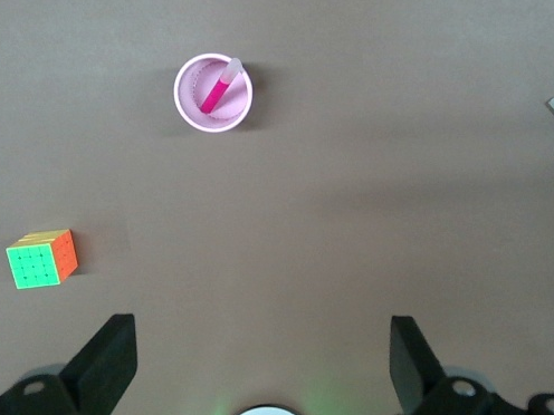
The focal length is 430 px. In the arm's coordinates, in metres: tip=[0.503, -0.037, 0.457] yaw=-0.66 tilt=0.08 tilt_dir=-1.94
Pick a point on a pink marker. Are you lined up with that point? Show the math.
Pink marker: at (233, 68)
Spot straight below the gripper: (276, 170)
Error right in the image ~ -0.042 m
Error up in the image ~ 0.134 m
Image right, in the arm's axes = (cos(yaw), sin(yaw)) = (cos(-0.66), sin(-0.66)) = (0.790, -0.613)
Image up, in the arm's axes = (-sin(yaw), cos(yaw)) = (0.613, 0.790)
Move = error right * image right + error up * image up = -0.042 * (0.790, -0.613) + 0.134 * (0.613, 0.790) = (0.049, 0.132) m
New position = tip + move = (0.503, -0.037) + (0.049, 0.132) = (0.552, 0.095) m
Distance to move = sqrt(0.049**2 + 0.132**2) = 0.141 m
Lined up (within 0.02 m)? 0.141 >= 0.02, so no
